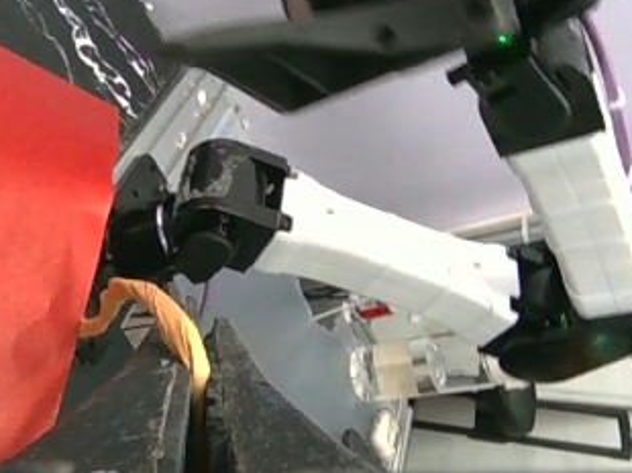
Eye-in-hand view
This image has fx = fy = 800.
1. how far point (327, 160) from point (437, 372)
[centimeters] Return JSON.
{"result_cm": 28}
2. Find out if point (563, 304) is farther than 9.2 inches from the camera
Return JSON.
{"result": true}
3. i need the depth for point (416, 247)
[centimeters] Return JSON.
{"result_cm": 58}
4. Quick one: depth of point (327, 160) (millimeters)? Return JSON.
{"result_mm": 877}
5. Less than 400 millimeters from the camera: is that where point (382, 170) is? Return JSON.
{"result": false}
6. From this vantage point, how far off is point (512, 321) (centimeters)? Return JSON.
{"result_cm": 60}
